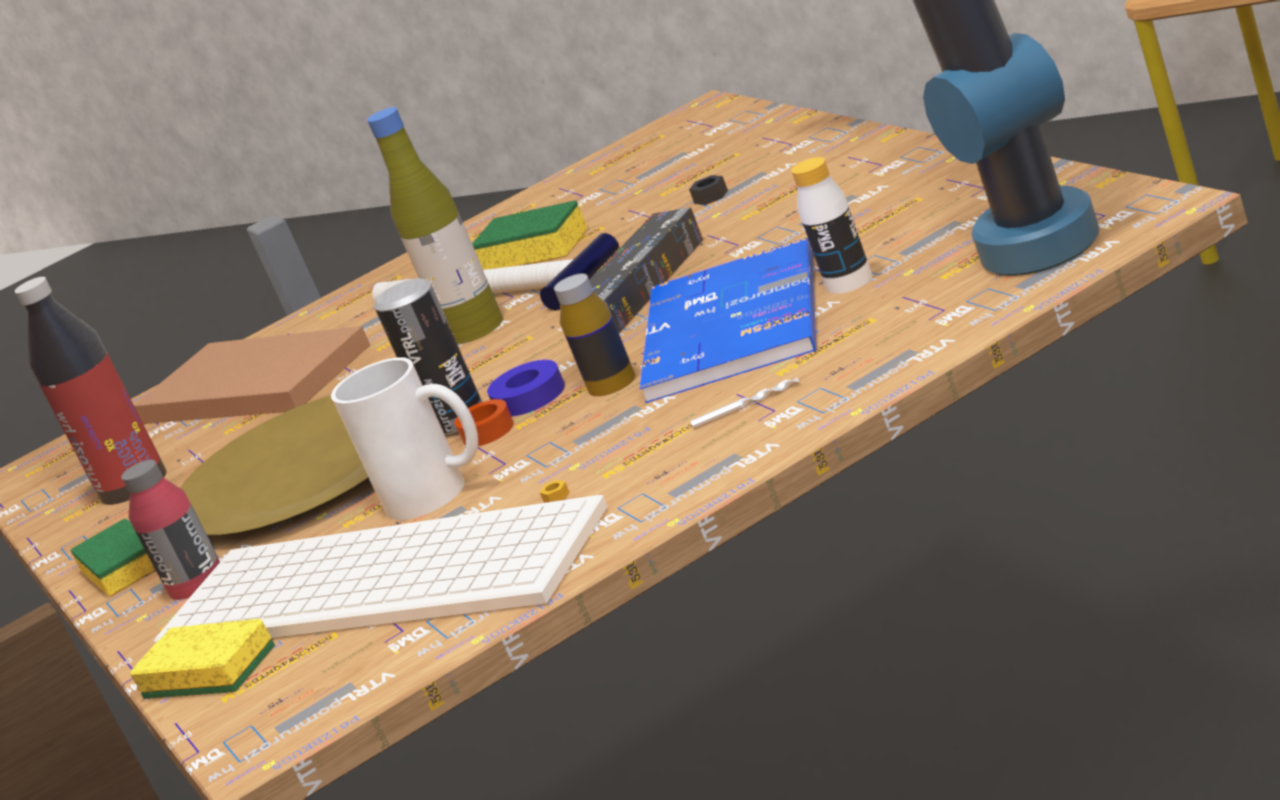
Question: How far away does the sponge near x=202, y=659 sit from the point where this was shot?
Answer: 1.69 meters

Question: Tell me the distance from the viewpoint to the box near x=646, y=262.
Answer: 2.08 meters

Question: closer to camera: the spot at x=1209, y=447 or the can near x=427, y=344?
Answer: the can near x=427, y=344

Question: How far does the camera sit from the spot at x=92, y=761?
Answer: 3.20 meters

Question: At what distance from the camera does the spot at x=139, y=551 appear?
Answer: 1.93 meters

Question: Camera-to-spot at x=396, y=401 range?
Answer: 1.80 meters

